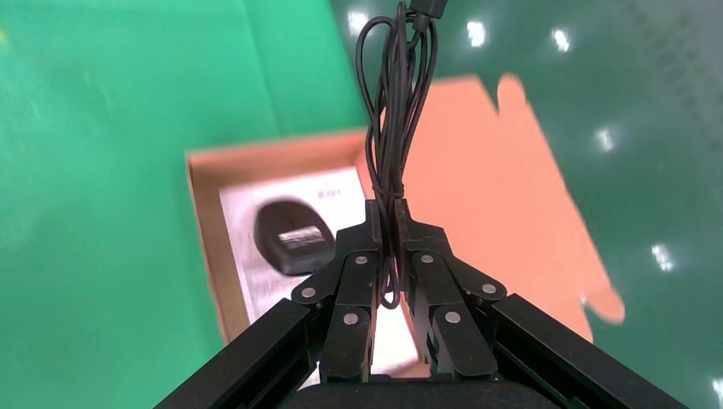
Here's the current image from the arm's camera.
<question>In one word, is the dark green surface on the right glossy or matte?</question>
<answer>glossy</answer>
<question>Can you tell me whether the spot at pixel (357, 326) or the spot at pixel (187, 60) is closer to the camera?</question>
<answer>the spot at pixel (357, 326)</answer>
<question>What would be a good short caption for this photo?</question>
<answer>Robot gripper lifting a cable over an open box</answer>
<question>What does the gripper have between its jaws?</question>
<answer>a bundled black cable</answer>
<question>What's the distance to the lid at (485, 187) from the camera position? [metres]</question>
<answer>0.404 m</answer>
